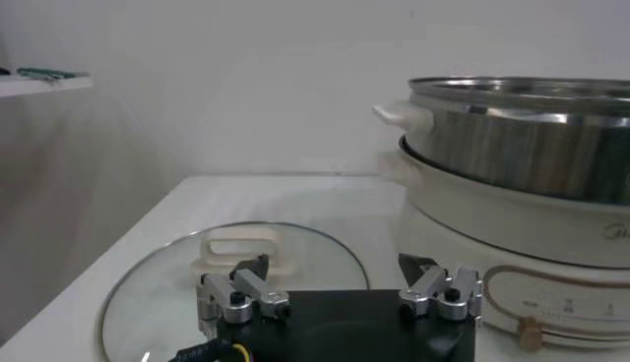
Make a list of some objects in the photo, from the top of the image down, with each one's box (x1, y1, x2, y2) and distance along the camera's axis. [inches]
1. white wall shelf: [0, 76, 94, 97], 19.1 in
2. stainless steel steamer pot: [374, 77, 630, 205], 9.0 in
3. white electric cooker: [379, 151, 630, 350], 12.1 in
4. glass pot lid: [97, 221, 369, 362], 13.0 in

